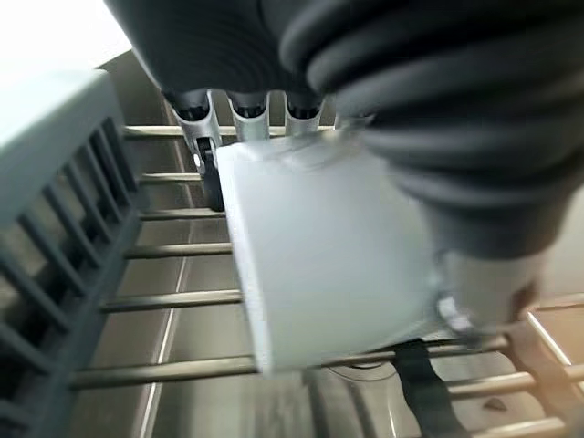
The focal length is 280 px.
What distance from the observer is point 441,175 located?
57 mm

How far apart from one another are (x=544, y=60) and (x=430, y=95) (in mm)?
15

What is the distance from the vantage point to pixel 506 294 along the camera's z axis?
0.07 m

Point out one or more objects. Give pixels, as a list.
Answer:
- white cup (319, 250)

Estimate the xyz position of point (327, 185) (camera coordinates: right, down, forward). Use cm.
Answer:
(0.9, -1.5, 8.6)

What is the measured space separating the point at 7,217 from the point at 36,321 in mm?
37

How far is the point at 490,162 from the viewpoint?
4.9 cm

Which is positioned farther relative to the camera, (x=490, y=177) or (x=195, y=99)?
(x=195, y=99)

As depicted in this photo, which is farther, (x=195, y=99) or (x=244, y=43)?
(x=195, y=99)

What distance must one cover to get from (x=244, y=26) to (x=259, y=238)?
0.05m

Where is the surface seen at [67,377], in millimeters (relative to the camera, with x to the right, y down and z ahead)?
(-83, 52, 101)

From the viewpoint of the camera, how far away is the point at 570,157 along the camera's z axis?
0.05m

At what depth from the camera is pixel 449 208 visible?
0.195 feet

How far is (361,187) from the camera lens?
0.276 ft

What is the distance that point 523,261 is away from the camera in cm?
6.4

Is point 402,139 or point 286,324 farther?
point 286,324

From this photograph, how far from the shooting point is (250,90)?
0.09 meters

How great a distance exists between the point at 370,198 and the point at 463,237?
0.089 ft
